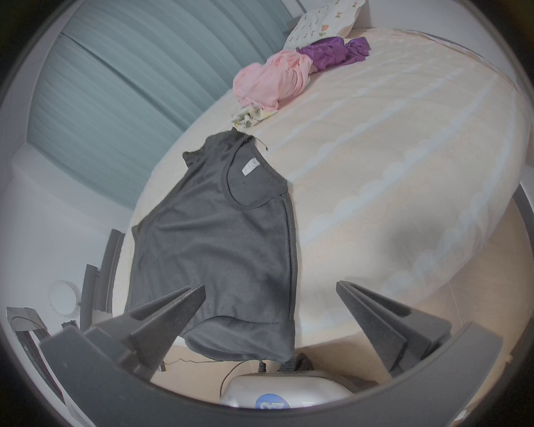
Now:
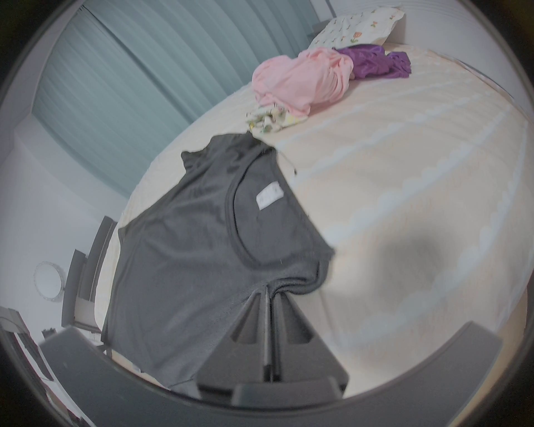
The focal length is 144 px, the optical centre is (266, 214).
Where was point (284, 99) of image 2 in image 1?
[258, 100]
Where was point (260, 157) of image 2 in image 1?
[243, 144]
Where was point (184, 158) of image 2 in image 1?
[185, 157]
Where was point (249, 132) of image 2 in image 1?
[234, 128]
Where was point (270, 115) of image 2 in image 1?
[248, 114]
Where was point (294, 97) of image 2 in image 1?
[264, 97]
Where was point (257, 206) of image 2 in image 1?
[243, 175]
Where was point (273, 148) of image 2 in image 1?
[252, 137]
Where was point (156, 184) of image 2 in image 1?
[161, 187]
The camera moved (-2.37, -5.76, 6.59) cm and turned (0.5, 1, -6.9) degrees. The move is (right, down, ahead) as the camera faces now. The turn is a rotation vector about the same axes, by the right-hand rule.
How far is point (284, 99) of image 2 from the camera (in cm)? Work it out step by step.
Match in image 1: (258, 100)
Lens distortion: too large to triangulate
Depth by eye ≈ 20.6 cm
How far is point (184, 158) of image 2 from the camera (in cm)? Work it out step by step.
Match in image 1: (185, 157)
Lens distortion: too large to triangulate
Depth by eye ≈ 32.9 cm
